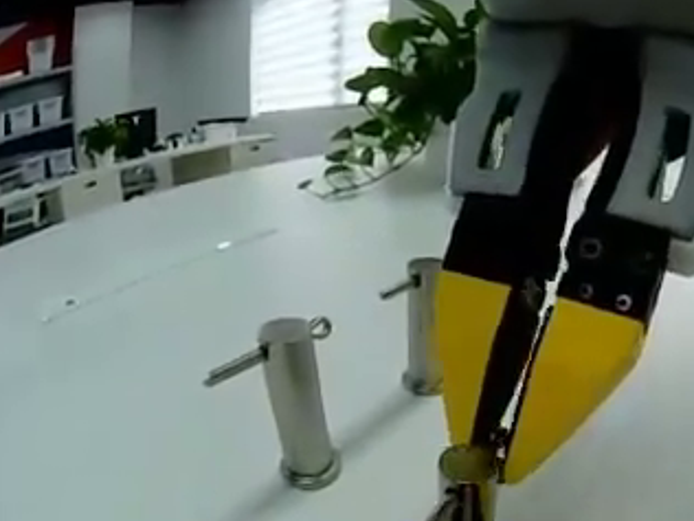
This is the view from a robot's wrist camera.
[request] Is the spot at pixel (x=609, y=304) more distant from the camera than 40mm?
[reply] yep
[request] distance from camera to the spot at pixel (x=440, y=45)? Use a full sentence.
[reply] The camera sees the spot at pixel (x=440, y=45) at a depth of 753mm.
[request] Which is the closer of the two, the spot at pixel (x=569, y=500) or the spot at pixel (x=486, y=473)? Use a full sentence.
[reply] The spot at pixel (x=569, y=500) and the spot at pixel (x=486, y=473) differ in depth, and the closer of them is the spot at pixel (x=486, y=473).
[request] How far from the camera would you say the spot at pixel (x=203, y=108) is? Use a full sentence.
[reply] The z-distance from the camera to the spot at pixel (x=203, y=108) is 4744mm.
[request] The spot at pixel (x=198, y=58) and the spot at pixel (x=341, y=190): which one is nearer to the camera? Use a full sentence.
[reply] Between the spot at pixel (x=198, y=58) and the spot at pixel (x=341, y=190), the one that comes first in depth is the spot at pixel (x=341, y=190).
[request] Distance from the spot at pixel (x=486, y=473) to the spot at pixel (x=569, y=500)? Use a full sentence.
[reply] From the spot at pixel (x=569, y=500) to the spot at pixel (x=486, y=473) it is 76mm.
